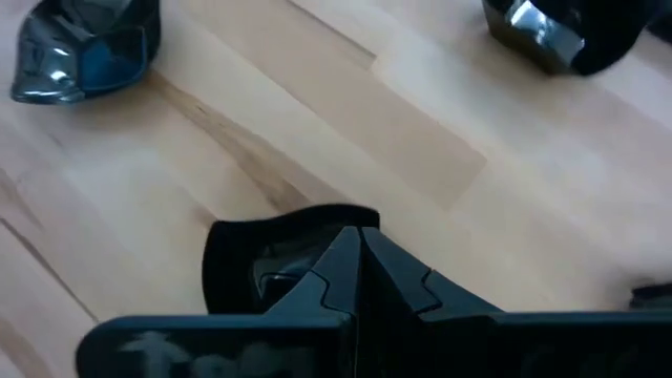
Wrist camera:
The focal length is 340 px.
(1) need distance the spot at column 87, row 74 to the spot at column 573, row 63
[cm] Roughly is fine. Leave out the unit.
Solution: 29
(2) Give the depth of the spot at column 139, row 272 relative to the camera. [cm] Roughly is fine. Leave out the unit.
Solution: 20
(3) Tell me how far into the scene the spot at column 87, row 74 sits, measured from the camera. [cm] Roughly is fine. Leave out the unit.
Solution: 21
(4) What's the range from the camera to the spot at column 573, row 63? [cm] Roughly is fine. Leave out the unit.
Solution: 19
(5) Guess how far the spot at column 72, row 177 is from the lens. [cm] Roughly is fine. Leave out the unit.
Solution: 21
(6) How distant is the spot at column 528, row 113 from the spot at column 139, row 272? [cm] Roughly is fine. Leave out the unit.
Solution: 25
